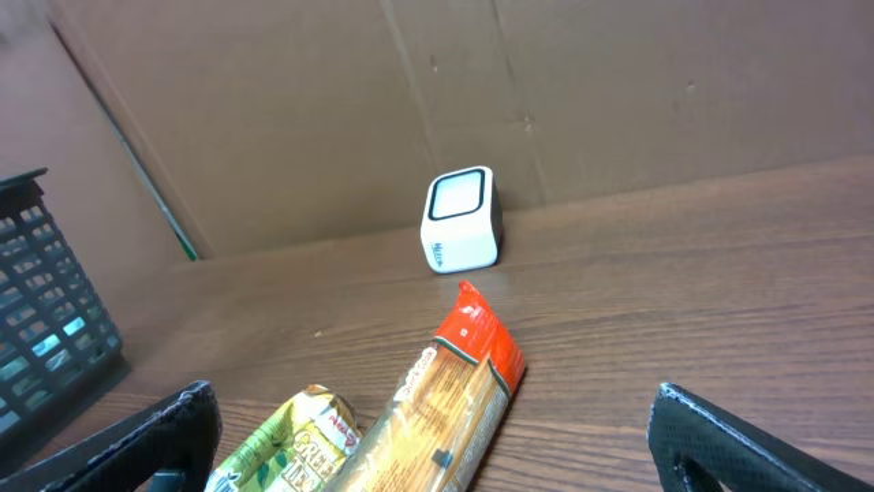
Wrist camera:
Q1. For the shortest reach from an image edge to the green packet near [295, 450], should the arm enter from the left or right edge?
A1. Left

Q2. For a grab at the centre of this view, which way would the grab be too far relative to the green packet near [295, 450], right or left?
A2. Right

